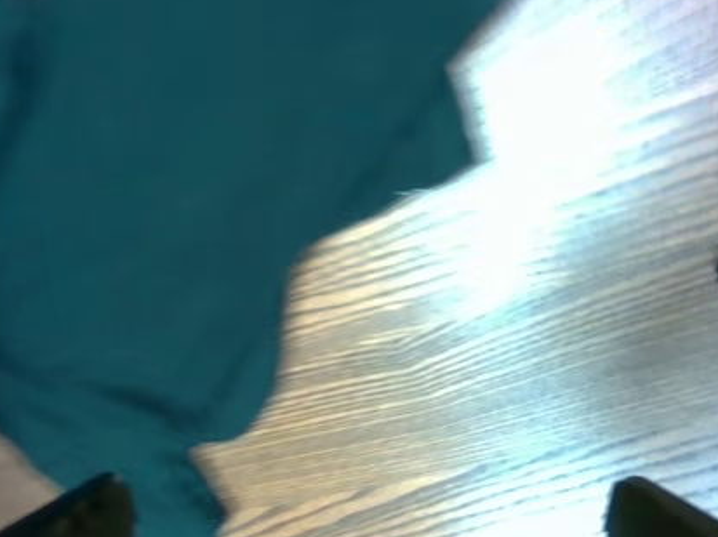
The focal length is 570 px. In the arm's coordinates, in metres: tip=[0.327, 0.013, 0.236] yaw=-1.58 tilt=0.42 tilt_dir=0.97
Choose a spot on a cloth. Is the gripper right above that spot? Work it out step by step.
Cloth: at (159, 129)
Where the gripper would land: (520, 282)
Offset right in the picture ~ -0.249 m
Offset up in the picture ~ 0.090 m
Picture right, in the arm's axes = (cos(yaw), sin(yaw)) = (cos(-1.58), sin(-1.58)) = (-0.009, -1.000)
Picture up, in the arm's axes = (-sin(yaw), cos(yaw)) = (1.000, -0.009)
Move = offset right * picture right + offset up * picture up = -0.249 * (-0.009, -1.000) + 0.090 * (1.000, -0.009) = (0.092, 0.248) m
Target = tip + move = (0.327, 0.013) + (0.092, 0.248) = (0.419, 0.261) m
Distance to move = sqrt(0.092**2 + 0.248**2) = 0.265 m
Lined up (within 0.02 m)? 0.265 >= 0.02, so no
